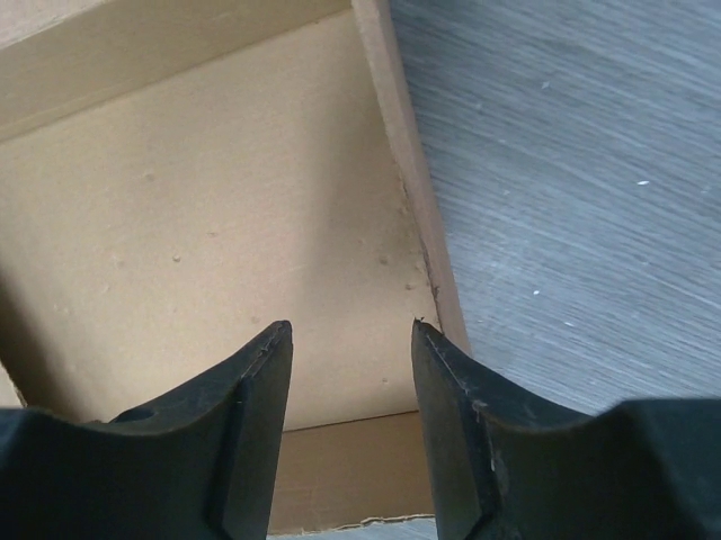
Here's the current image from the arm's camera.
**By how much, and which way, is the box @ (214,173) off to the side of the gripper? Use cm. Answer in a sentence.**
Compared with the fingertips, the box @ (214,173) sits off to the side by 5.6 centimetres to the left.

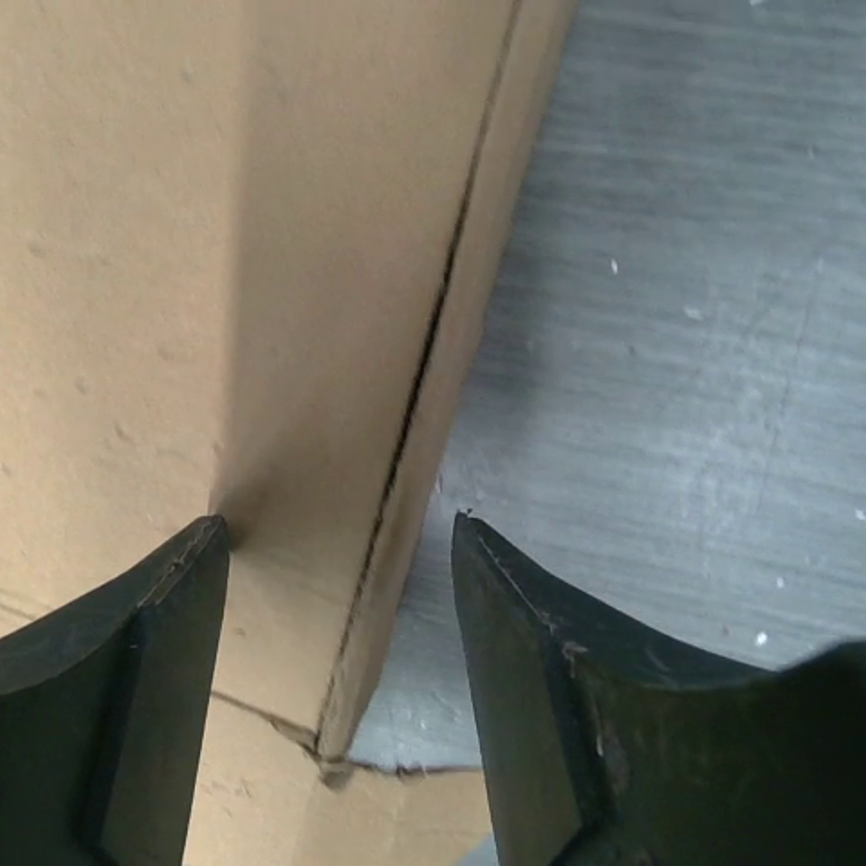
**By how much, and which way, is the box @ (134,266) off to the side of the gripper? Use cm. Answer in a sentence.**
Compared with the fingertips, the box @ (134,266) sits off to the side by 5.3 centimetres to the left.

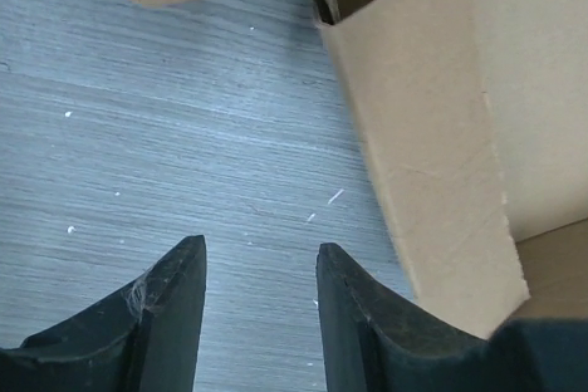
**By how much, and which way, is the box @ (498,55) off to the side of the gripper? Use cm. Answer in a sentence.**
Compared with the fingertips, the box @ (498,55) sits off to the side by 10.2 centimetres to the right.

